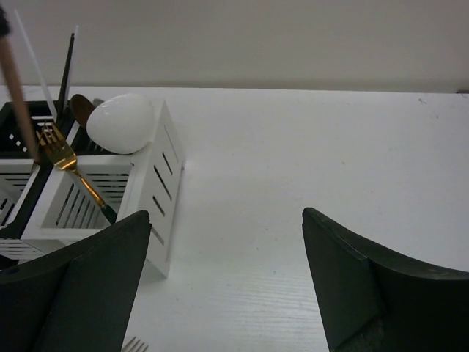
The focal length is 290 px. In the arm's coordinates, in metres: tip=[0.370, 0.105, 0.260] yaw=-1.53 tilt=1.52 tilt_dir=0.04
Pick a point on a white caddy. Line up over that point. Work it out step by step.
White caddy: pixel (157, 169)
Spot straight below the gripper: (245, 315)
Error right in the picture ≈ -0.094 m
Error up in the picture ≈ 0.134 m
Picture right, in the arm's axes = (cos(yaw), sin(yaw)) = (cos(-1.53), sin(-1.53)) = (0.041, -0.999)
Picture up, in the arm's axes = (-sin(yaw), cos(yaw)) = (0.999, 0.041)
Move = error right × picture right + error up × picture up = -0.094 × (0.041, -0.999) + 0.134 × (0.999, 0.041) = (0.130, 0.099) m
Target = tip + move = (0.370, 0.105) + (0.130, 0.099) = (0.500, 0.204) m
Length of the move = √(0.130² + 0.099²) = 0.163 m
Lined up to begin with (within 0.02 m)? 0.163 ≥ 0.02, so no
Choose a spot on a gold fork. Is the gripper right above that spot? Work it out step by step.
Gold fork: pixel (62, 158)
Spot straight below the gripper: (245, 315)
Error right in the picture ≈ -0.184 m
Error up in the picture ≈ 0.126 m
Picture right, in the arm's axes = (cos(yaw), sin(yaw)) = (cos(-1.53), sin(-1.53)) = (0.041, -0.999)
Picture up, in the arm's axes = (-sin(yaw), cos(yaw)) = (0.999, 0.041)
Move = error right × picture right + error up × picture up = -0.184 × (0.041, -0.999) + 0.126 × (0.999, 0.041) = (0.118, 0.189) m
Target = tip + move = (0.370, 0.105) + (0.118, 0.189) = (0.488, 0.294) m
Length of the move = √(0.118² + 0.189²) = 0.223 m
Lined up (within 0.02 m)? 0.223 ≥ 0.02, so no
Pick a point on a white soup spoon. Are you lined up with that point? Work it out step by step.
White soup spoon: pixel (121, 121)
Spot straight below the gripper: (245, 315)
Error right in the picture ≈ -0.095 m
Error up in the picture ≈ 0.116 m
Picture right, in the arm's axes = (cos(yaw), sin(yaw)) = (cos(-1.53), sin(-1.53)) = (0.041, -0.999)
Picture up, in the arm's axes = (-sin(yaw), cos(yaw)) = (0.999, 0.041)
Move = error right × picture right + error up × picture up = -0.095 × (0.041, -0.999) + 0.116 × (0.999, 0.041) = (0.112, 0.100) m
Target = tip + move = (0.370, 0.105) + (0.112, 0.100) = (0.482, 0.205) m
Length of the move = √(0.112² + 0.100²) = 0.150 m
Lined up (within 0.02 m)? 0.150 ≥ 0.02, so no
